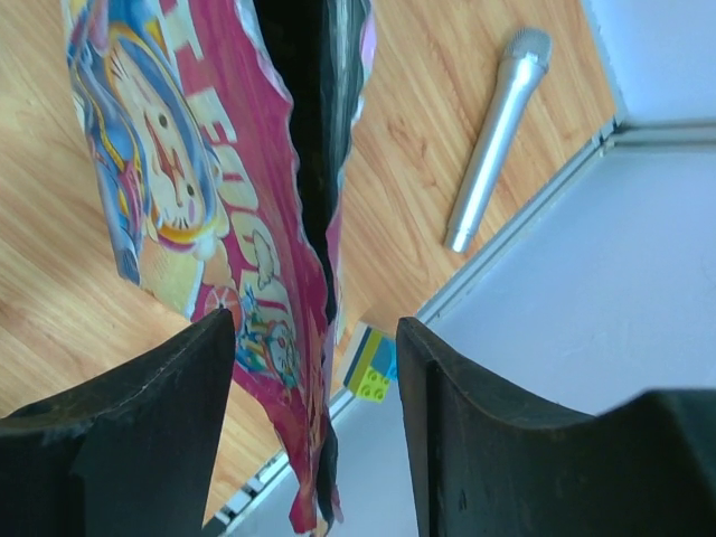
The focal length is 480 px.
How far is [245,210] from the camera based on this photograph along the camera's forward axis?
0.483 ft

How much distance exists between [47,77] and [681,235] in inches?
23.22

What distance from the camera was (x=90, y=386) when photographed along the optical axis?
0.087 m

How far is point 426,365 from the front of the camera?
3.99 inches

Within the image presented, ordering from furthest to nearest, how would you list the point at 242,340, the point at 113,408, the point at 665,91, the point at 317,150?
the point at 665,91 > the point at 242,340 > the point at 317,150 > the point at 113,408

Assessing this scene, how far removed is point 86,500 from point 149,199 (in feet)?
0.534

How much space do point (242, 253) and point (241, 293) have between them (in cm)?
1.6

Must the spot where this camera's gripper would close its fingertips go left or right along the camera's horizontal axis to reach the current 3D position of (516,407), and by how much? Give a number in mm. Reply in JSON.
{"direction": "right", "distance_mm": 39}

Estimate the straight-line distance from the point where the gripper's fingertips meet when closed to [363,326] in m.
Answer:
0.343

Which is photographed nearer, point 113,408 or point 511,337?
point 113,408

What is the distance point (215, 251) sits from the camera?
0.562 ft

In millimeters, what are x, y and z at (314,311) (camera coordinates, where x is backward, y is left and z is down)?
(-131, 12, 12)

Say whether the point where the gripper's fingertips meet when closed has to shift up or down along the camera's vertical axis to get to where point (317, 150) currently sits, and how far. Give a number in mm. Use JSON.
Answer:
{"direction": "up", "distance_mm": 46}

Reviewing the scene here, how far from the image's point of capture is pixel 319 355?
0.134 m

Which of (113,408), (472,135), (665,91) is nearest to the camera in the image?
(113,408)

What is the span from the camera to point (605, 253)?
21.45 inches

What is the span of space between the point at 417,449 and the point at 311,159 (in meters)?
0.074

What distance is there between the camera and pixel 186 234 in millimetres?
184

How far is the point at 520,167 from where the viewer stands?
55.8cm

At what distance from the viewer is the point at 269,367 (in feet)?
0.560

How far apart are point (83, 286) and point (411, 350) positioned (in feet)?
1.104

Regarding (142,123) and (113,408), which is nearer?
(113,408)

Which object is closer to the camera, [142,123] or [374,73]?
[142,123]

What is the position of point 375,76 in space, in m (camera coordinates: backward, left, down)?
(-0.448, -0.016, -0.179)

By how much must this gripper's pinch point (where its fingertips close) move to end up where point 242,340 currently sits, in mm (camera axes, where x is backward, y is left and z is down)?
(-24, 28, 9)

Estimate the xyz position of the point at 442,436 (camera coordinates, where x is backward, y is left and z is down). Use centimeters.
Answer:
(-8.7, -1.5, 3.0)

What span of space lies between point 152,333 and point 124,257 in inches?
7.53
